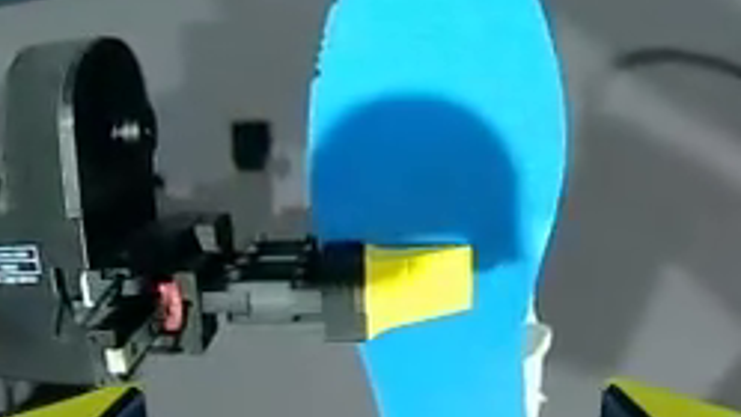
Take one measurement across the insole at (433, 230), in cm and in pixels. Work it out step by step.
Physical size ≈ 7.8 cm
Endpoints: (316, 230), (549, 230)
Size in pixels = 549 − 316 = 233 px
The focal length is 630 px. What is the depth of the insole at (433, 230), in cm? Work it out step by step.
Distance = focal length × physical size ÷ size in pixels = 630 × 7.8 ÷ 233 = 21.1 cm
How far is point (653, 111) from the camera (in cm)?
45.5
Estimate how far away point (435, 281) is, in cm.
19.7
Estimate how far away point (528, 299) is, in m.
0.214
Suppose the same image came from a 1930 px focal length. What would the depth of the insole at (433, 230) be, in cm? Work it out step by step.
Distance = focal length × physical size ÷ size in pixels = 1930 × 7.8 ÷ 233 = 64.6 cm
